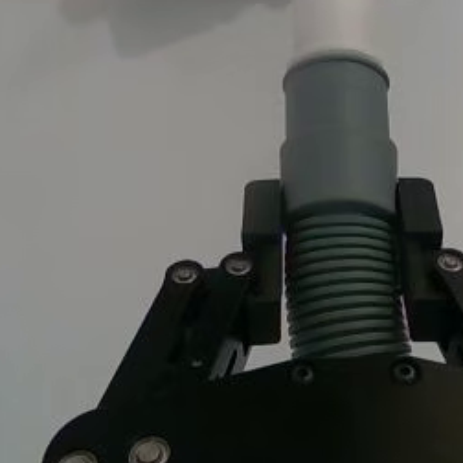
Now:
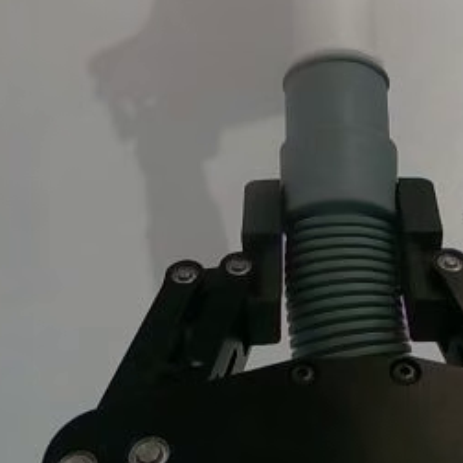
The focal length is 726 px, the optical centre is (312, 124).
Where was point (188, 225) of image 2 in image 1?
[229, 190]
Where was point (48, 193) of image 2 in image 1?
[94, 149]
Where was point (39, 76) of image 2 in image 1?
[92, 35]
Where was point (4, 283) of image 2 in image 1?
[46, 231]
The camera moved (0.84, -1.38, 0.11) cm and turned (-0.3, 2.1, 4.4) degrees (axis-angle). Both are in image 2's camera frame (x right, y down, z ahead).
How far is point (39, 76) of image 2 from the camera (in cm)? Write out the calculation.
Match in image 1: (92, 35)
Lens distortion: small
With the camera's turn undone = (92, 35) rotated by (0.3, -2.1, -4.4) degrees = (56, 48)
Parallax in y = 48 - 76 = -28 px
Pixels from centre = 48 - 124 = -76 px
Depth = (focal length × move down - pixels from centre × move ahead) / parallax = (726 × (-1.38) - (-76) × 0.11) / (-28) = (-1001.88 - (-8.36)) / (-28) = -993.52 / (-28) = 35.5 cm
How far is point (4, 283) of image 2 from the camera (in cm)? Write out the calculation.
Match in image 1: (46, 231)
Lens distortion: small
With the camera's turn undone = (46, 231) rotated by (0.3, -2.1, -4.4) degrees = (25, 250)
Parallax in y = 250 - 283 = -33 px
Pixels from centre = 250 - 124 = 126 px
Depth = (focal length × move down - pixels from centre × move ahead) / parallax = (726 × (-1.38) - 126 × 0.11) / (-33) = (-1001.88 - 13.86) / (-33) = -1015.74 / (-33) = 30.8 cm
